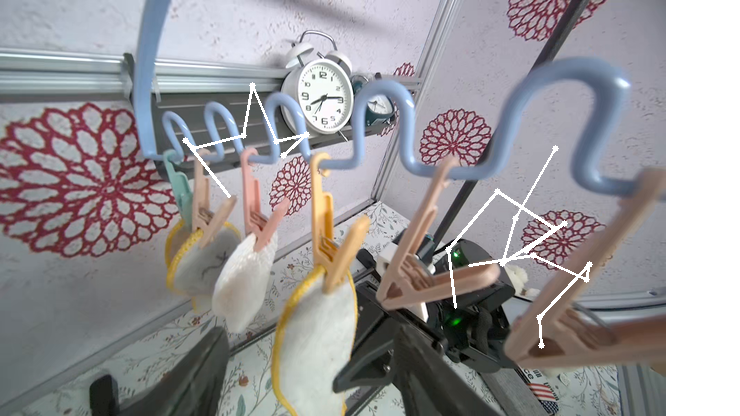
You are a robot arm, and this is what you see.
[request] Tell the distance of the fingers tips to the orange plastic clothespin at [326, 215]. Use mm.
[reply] 68 millimeters
